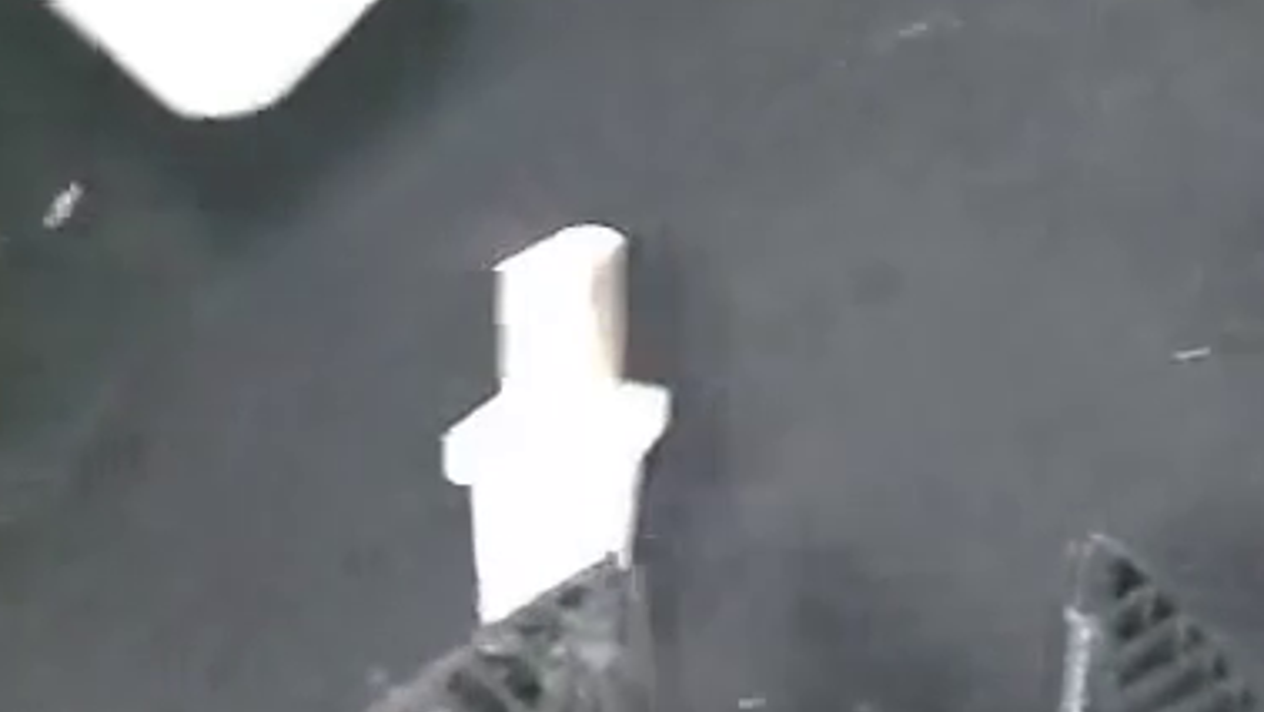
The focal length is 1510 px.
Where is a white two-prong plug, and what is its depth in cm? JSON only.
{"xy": [550, 456], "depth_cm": 13.9}
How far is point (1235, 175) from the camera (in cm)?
14.5
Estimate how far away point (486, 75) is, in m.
0.138
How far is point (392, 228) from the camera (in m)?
0.140
